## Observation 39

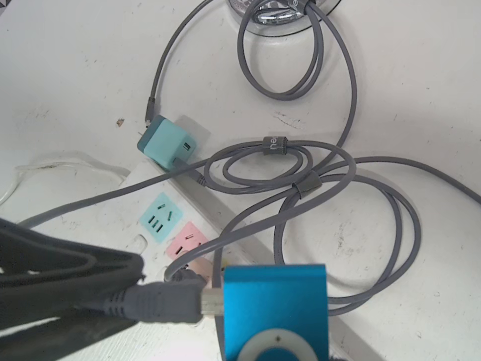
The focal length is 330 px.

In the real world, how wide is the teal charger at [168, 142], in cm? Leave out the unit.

5.3

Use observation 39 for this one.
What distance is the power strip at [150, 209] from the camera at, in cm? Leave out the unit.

31.5

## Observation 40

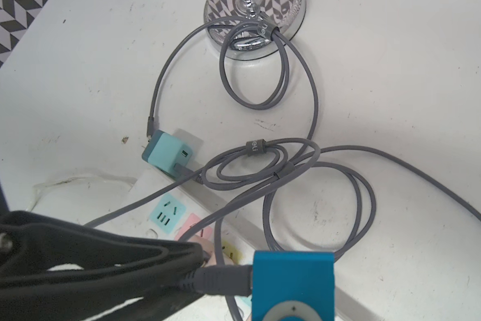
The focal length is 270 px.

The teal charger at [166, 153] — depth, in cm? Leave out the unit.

33.3

